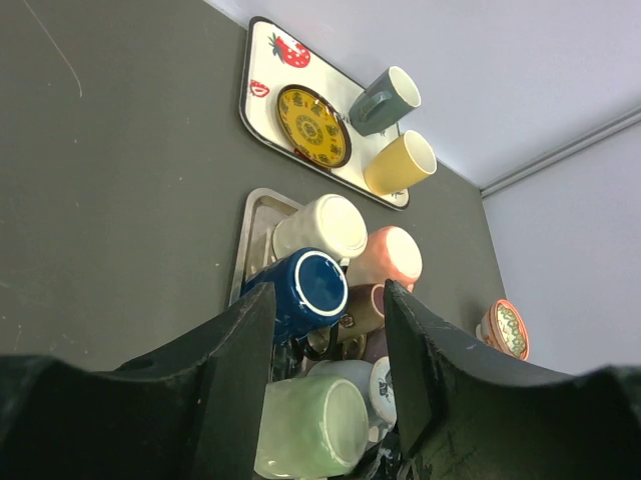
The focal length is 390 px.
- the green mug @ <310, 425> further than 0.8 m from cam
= no
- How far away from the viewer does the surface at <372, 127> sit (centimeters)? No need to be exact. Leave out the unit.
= 70
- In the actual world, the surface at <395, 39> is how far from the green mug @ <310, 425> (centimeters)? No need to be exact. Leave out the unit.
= 65
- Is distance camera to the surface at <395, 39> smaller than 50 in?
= yes
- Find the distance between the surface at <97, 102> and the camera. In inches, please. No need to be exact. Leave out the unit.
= 16
